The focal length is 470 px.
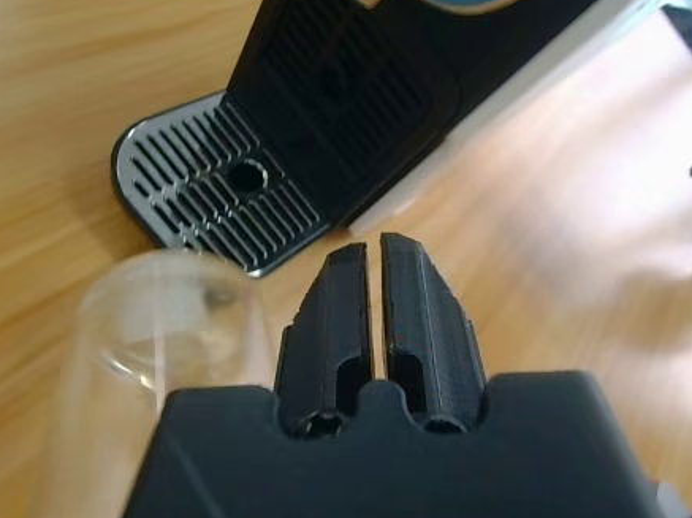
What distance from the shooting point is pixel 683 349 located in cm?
41.9

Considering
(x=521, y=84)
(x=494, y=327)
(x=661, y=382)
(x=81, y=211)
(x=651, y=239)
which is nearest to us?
(x=521, y=84)

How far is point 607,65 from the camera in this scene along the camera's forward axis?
0.576 m

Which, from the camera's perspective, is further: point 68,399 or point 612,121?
point 612,121

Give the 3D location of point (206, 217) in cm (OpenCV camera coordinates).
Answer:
(-5.9, -1.7, 20.5)

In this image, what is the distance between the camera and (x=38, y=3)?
0.758ft

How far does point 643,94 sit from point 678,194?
150mm

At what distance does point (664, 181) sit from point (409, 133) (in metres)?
0.501

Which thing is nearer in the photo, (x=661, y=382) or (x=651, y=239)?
(x=661, y=382)

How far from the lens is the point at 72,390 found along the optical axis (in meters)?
0.178

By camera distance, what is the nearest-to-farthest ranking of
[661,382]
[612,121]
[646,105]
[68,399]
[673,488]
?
[68,399] < [673,488] < [661,382] < [612,121] < [646,105]

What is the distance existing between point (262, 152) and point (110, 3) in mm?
112

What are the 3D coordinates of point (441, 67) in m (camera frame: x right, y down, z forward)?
(0.032, -0.064, 0.159)

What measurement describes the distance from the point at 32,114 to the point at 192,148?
0.218 ft

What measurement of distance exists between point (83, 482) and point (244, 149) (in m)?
0.150

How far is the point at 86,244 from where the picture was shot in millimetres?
201

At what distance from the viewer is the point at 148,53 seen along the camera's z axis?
9.87 inches

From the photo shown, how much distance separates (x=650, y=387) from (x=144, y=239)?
15.39 inches

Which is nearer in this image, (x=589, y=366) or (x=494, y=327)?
(x=494, y=327)

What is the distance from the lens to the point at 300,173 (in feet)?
0.764

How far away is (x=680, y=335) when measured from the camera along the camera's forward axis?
0.425m

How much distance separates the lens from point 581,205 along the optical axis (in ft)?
1.380

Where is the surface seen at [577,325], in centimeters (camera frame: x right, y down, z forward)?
(17.8, 5.1, 34.9)
